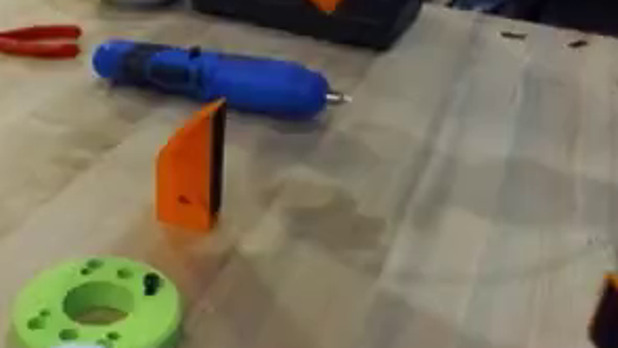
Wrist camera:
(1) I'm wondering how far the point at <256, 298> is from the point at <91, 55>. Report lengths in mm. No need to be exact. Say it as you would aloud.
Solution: Three hundred ninety-four millimetres.
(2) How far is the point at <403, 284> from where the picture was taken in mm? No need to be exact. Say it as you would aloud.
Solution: Four hundred seventy-three millimetres.
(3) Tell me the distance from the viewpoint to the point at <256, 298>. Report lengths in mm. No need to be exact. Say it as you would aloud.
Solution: Four hundred forty-four millimetres.
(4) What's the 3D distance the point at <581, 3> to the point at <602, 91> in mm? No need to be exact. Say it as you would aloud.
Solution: One thousand twelve millimetres.
